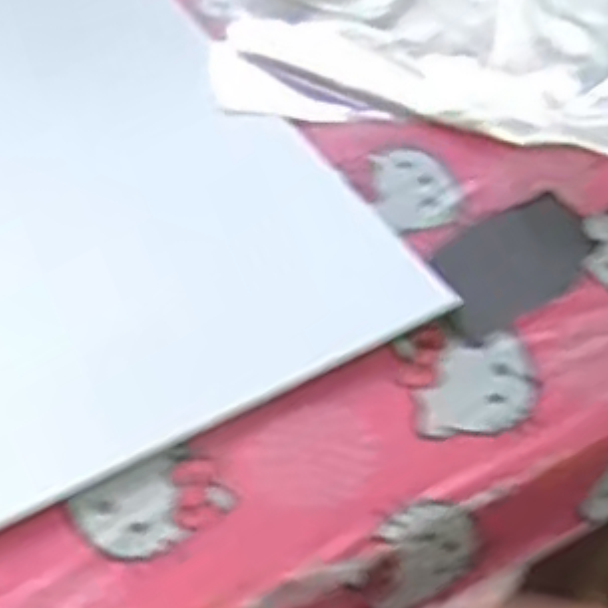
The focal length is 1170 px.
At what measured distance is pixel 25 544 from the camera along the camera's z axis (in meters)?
0.561

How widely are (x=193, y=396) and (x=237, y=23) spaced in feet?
0.997

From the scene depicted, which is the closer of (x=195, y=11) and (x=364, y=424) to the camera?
(x=364, y=424)

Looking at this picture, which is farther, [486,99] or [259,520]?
[486,99]

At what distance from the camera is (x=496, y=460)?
1.920 ft

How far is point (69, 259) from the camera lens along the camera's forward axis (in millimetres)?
743

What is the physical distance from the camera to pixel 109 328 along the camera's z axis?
736 millimetres

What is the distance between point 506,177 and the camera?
2.386 feet

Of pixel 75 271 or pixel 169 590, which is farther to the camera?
pixel 75 271

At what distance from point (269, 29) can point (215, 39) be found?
0.061 meters

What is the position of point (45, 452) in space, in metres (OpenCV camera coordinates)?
(-0.160, 0.092, 0.730)

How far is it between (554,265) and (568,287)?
0.018 metres

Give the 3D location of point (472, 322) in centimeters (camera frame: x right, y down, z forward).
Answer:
(9.5, 1.0, 65.6)

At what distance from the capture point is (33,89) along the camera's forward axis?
0.819 m

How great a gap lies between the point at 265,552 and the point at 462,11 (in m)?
0.446

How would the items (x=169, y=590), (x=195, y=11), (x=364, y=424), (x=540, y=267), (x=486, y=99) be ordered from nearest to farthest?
(x=169, y=590), (x=364, y=424), (x=540, y=267), (x=486, y=99), (x=195, y=11)

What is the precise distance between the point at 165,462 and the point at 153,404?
0.461ft

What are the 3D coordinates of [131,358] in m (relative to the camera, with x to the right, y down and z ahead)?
(-0.108, 0.034, 0.734)

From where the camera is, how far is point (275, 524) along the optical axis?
56.7 centimetres

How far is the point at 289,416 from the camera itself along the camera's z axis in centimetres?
61.4

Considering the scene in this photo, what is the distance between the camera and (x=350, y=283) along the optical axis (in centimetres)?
69.2

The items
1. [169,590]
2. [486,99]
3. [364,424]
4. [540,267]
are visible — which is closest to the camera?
[169,590]

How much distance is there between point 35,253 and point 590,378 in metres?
0.355
